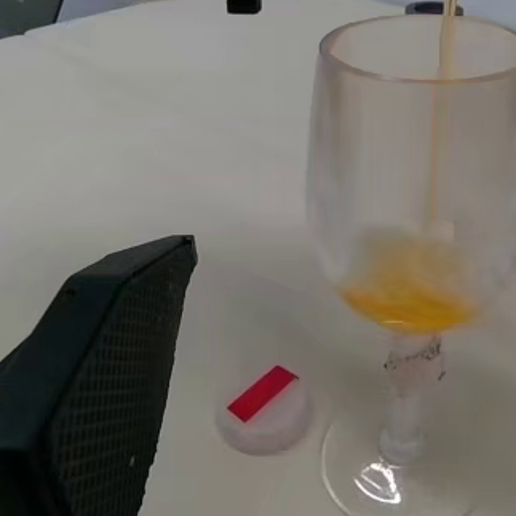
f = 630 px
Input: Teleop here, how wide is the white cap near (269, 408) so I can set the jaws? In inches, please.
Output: 1.5
